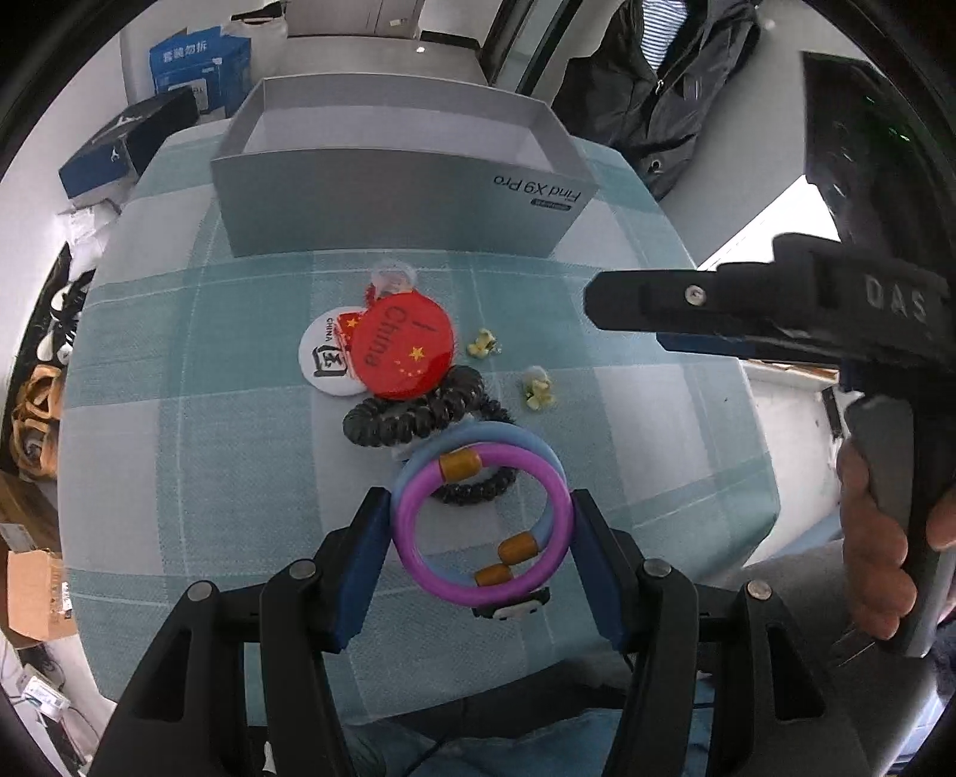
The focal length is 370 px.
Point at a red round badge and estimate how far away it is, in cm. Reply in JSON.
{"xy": [402, 345], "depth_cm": 13.5}
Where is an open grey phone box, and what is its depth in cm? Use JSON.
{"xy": [401, 198], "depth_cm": 14.4}
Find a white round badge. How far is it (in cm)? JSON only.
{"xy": [326, 359], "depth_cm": 14.3}
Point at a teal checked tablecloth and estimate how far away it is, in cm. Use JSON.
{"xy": [646, 431], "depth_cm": 18.8}
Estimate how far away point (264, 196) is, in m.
0.119
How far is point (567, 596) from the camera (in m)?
0.145
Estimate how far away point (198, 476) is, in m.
0.114
